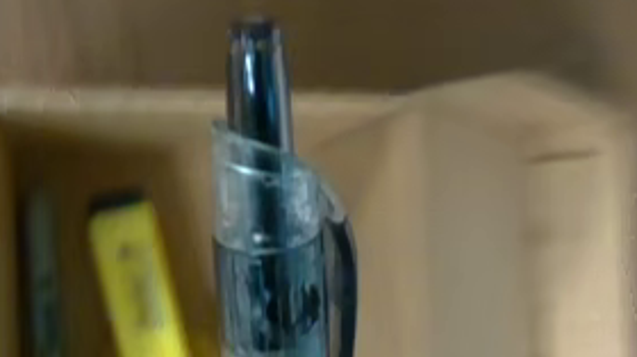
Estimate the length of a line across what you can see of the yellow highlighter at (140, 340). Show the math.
Actual size: about 2.8 cm
Endpoints: (117, 346), (183, 330)
Size in the image = sqrt((183 - 117)^2 + (346 - 330)^2) = 68 px
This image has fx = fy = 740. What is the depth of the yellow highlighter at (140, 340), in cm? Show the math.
Depth = focal length * actual size / size in the image = 740 * 2.8 / 68 = 30.5 cm
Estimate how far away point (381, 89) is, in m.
0.38
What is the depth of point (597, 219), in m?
0.40
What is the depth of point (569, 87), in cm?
41.6
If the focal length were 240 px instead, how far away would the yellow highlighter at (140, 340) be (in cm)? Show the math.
Depth = focal length * actual size / size in the image = 240 * 2.8 / 68 = 9.9 cm
